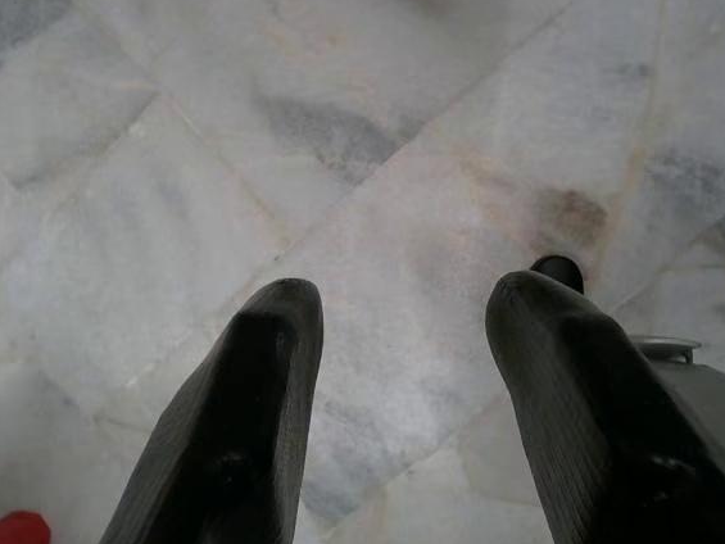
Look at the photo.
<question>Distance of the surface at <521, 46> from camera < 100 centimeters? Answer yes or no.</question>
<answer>yes</answer>
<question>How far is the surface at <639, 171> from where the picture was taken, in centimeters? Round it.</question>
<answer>63 centimeters</answer>
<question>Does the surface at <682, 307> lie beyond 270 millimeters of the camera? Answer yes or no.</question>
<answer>yes</answer>
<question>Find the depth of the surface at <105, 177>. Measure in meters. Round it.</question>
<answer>0.74 meters</answer>
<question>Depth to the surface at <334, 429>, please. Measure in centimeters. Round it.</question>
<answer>70 centimeters</answer>
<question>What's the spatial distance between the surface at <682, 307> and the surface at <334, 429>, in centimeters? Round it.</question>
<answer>47 centimeters</answer>
